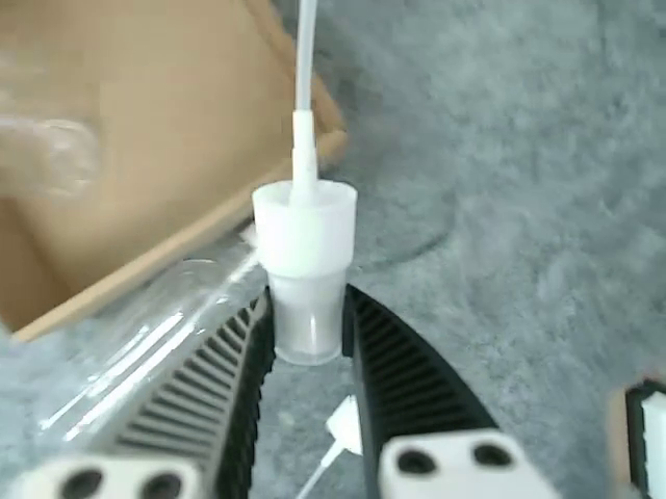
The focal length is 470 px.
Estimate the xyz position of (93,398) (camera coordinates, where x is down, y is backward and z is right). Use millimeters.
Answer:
(75, -243, -123)

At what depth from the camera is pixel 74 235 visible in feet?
0.772

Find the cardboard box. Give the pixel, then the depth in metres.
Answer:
(177, 105), 0.223 metres

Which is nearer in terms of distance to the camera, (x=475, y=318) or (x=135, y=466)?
(x=135, y=466)

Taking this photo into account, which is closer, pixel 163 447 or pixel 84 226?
pixel 163 447

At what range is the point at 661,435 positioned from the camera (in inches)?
8.28

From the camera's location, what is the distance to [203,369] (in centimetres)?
10.0

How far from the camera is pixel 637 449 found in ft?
0.720

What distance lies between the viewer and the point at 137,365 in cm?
23.5

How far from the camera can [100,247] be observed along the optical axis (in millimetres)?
234

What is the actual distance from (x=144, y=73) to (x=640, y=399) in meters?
0.277

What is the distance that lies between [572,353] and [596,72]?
123 mm

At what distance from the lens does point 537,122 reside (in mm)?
204

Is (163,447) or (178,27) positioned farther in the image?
(178,27)

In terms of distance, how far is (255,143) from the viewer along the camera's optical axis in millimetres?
221

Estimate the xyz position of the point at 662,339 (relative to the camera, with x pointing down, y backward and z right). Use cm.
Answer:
(3.9, -21.1, 14.9)

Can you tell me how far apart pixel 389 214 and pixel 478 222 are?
3.9cm

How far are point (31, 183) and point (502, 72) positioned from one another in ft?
0.747
